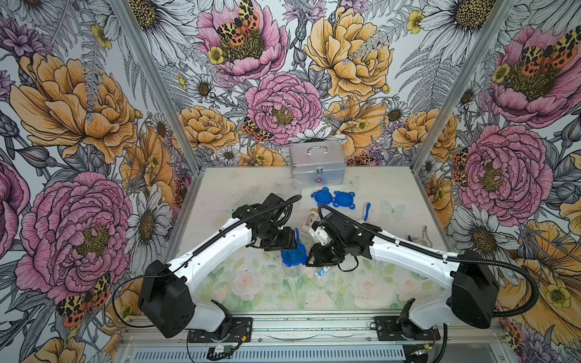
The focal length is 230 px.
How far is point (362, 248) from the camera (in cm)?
57.9
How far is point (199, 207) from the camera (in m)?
1.082
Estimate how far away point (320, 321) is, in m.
0.786
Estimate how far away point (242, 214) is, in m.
0.569
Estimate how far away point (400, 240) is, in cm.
53.7
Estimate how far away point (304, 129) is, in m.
1.097
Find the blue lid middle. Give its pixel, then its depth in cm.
(342, 198), 110.1 cm
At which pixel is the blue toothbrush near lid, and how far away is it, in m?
(368, 206), 1.074 m
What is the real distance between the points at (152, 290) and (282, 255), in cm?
41.2
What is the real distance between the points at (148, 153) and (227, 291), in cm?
59.9
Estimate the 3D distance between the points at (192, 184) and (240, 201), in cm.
32.3
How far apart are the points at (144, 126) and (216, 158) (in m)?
0.413
